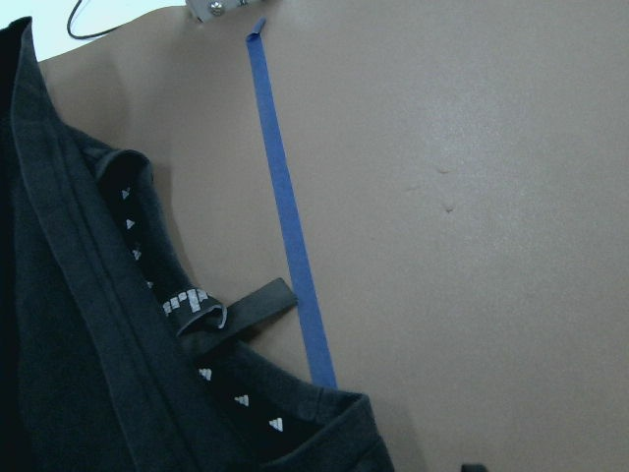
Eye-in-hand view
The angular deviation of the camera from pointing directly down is 29 deg.
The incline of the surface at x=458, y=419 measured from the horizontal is 0 deg.
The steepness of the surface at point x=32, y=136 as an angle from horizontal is 29 deg.
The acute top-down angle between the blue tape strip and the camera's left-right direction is 80 deg.
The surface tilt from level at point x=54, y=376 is 1 deg.
